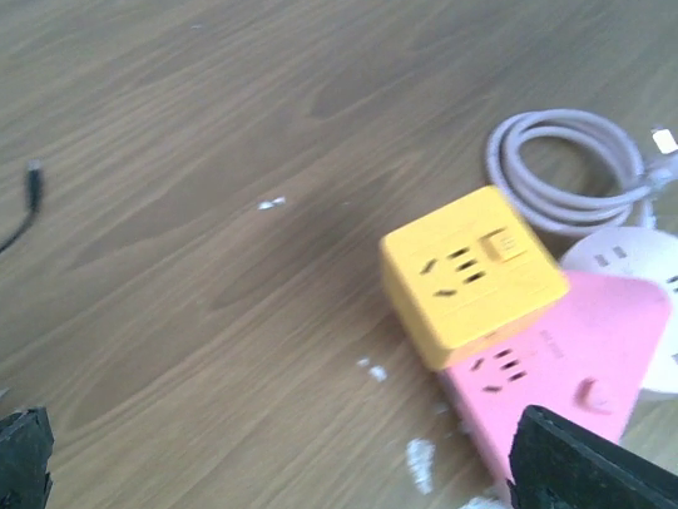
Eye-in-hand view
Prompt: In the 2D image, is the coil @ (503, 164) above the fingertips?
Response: yes

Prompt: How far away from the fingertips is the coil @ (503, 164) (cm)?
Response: 32.4 cm

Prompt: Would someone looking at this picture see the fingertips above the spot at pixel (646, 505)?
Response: yes

